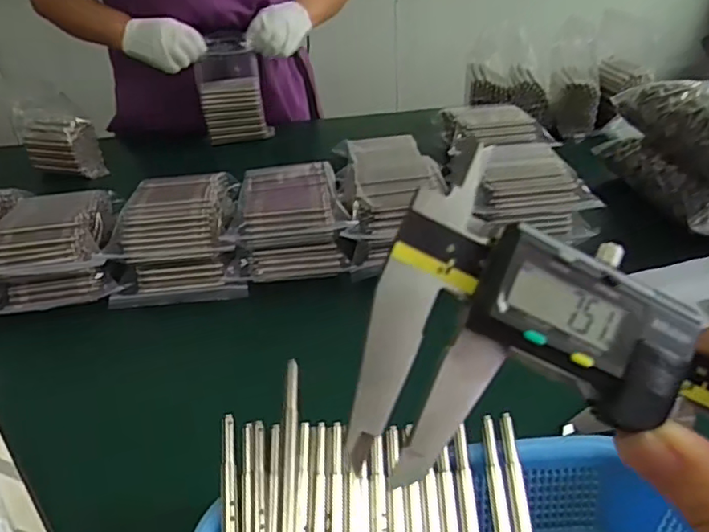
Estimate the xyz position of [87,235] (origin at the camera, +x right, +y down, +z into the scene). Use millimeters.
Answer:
(-299, -34, 646)

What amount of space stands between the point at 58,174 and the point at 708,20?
6.761ft

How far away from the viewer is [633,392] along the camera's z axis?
14.0 centimetres

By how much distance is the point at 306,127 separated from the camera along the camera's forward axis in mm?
1210

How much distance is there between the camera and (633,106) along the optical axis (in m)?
0.765

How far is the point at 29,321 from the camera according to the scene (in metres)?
0.650

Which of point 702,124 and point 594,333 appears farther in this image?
point 702,124

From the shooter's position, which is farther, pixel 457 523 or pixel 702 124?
pixel 702 124

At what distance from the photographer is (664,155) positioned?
0.726 meters

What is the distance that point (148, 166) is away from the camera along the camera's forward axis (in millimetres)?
1122

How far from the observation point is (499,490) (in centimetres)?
33.5

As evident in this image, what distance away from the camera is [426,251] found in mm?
137

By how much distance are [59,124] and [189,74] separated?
22.0 cm

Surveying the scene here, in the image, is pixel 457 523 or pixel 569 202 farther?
pixel 569 202

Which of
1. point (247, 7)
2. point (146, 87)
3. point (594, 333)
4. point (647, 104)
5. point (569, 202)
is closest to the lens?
point (594, 333)

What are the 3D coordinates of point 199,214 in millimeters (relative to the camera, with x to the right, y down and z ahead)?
(-173, -58, 645)

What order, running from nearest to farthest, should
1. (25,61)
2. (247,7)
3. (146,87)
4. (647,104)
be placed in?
1. (647,104)
2. (247,7)
3. (146,87)
4. (25,61)

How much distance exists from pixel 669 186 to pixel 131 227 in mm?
640

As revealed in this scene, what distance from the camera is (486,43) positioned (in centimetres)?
99.1

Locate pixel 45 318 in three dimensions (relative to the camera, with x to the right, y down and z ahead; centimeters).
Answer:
(-35.4, 6.0, 65.9)

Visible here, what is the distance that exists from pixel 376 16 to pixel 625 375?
2051 mm

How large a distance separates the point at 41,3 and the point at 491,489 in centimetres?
110.1

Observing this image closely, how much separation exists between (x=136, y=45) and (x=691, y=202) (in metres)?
0.819
